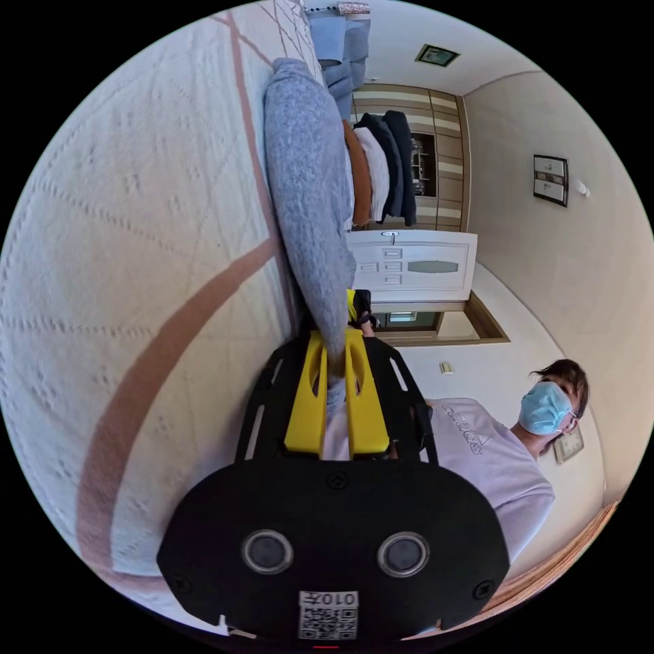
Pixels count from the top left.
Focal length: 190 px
Which is the closer of the two, point 392,240 or point 467,388?
Answer:
point 467,388
Estimate how far from the lens point 429,375 is.
Answer:
approx. 145 cm
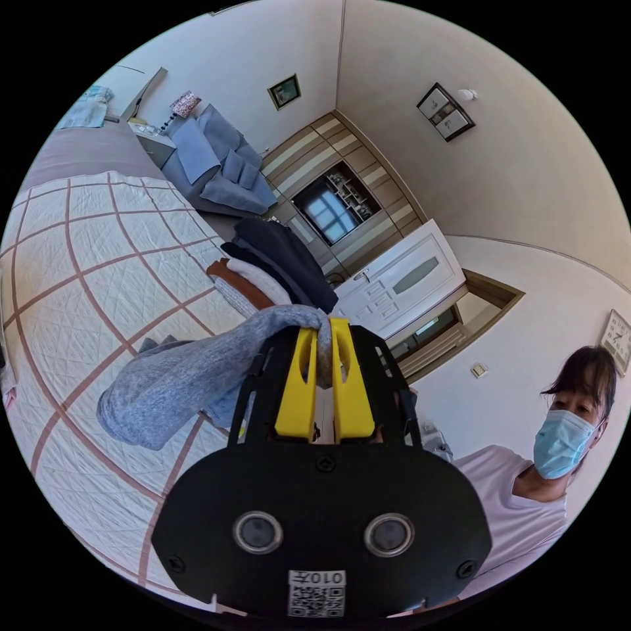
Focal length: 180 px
Which is the closer of the two, point 248,304 or point 417,306?
Answer:
point 248,304
Estimate how far from the lens point 220,222 is.
Answer:
approx. 188 cm
